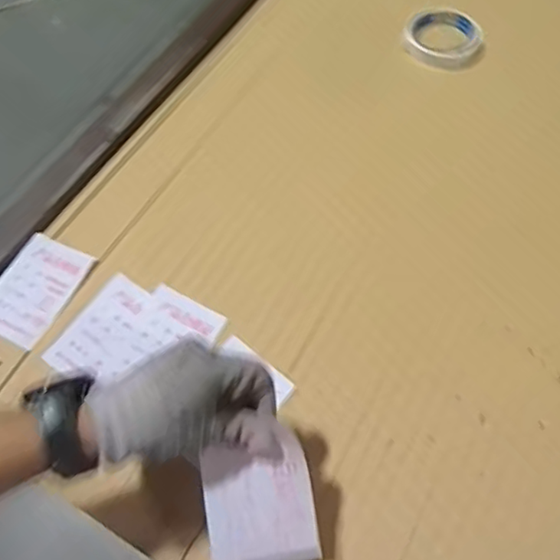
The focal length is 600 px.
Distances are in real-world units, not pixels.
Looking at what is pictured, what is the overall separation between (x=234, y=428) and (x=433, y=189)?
34.5 cm

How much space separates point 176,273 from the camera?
586 mm

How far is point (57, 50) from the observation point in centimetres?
210.7

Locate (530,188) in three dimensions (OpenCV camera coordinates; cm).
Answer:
(25.6, -9.4, 60.7)

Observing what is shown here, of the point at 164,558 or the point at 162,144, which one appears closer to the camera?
the point at 164,558

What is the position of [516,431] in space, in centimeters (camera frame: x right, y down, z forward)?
(19.6, 12.5, 50.5)

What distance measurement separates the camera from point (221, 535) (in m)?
0.431

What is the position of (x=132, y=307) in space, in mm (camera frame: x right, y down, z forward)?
(-139, 25, 568)

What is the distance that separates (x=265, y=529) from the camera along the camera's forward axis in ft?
1.421

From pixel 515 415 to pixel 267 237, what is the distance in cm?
27.9

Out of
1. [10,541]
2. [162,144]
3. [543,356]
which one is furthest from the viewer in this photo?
[10,541]

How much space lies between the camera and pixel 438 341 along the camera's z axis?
55.0 centimetres

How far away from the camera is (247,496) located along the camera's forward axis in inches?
17.09

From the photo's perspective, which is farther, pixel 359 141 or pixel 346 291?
pixel 359 141

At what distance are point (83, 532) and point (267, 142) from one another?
1202 mm

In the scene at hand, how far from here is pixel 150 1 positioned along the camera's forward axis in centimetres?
214.9

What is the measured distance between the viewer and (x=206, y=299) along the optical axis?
0.577 m

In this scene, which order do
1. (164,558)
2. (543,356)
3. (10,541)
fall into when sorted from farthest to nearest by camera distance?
(10,541) > (543,356) > (164,558)

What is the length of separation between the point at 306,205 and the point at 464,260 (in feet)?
0.553

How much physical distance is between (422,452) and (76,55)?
206.6 centimetres

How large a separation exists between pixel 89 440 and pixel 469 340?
0.344 metres

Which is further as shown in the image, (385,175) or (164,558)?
(385,175)

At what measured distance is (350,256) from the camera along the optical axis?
0.594 m
